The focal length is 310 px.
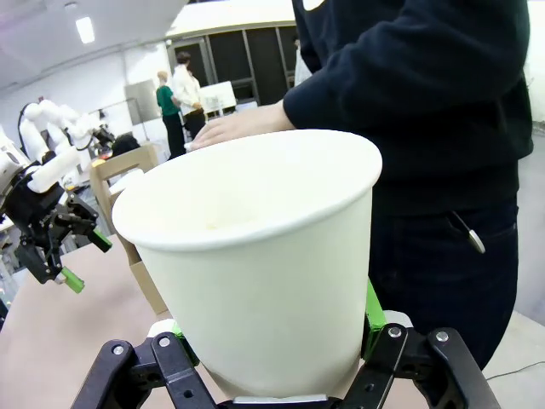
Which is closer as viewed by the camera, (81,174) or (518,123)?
(518,123)

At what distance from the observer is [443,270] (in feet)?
1.13

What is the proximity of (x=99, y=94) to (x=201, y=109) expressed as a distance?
2890 millimetres

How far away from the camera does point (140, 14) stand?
11.474ft

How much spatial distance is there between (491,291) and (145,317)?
49.4 centimetres

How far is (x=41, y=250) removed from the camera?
0.33 meters

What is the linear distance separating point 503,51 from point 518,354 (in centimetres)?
140.1

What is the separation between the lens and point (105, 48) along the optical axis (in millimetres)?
4717

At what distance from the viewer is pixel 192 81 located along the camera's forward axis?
379.6cm

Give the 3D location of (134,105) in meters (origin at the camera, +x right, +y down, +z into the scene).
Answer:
(-2.726, -2.092, 5.477)

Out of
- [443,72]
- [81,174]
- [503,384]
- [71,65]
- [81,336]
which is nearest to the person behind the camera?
[443,72]

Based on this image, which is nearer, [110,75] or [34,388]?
[34,388]

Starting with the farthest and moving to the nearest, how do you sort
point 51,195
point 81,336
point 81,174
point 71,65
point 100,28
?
point 71,65 → point 100,28 → point 81,174 → point 81,336 → point 51,195

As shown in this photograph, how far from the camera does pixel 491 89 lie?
20.9 centimetres

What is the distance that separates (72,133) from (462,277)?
2211 millimetres

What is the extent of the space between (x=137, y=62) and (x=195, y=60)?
1195mm

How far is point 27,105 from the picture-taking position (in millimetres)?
1453

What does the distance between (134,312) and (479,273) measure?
498 millimetres

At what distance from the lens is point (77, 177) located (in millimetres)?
2433

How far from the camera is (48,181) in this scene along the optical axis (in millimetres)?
296

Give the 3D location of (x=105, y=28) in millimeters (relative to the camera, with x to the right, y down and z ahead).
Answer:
(-2511, -2732, 3588)

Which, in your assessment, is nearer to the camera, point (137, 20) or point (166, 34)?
point (137, 20)

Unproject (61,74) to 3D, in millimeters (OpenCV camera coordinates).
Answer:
(-4122, -2664, 4635)
